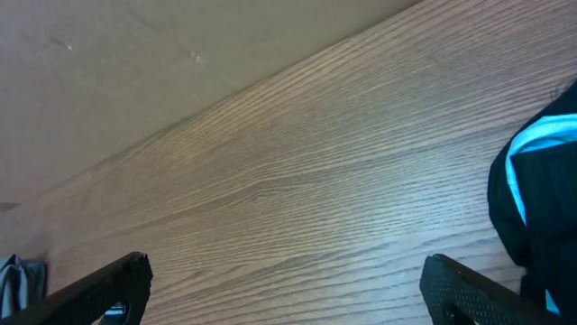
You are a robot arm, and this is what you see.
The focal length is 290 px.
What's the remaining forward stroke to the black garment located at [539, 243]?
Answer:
About 10.2 centimetres
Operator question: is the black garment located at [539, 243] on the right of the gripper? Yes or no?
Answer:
Yes
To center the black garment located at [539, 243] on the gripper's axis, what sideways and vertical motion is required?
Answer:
Right: 18.9 centimetres, down: 7.5 centimetres
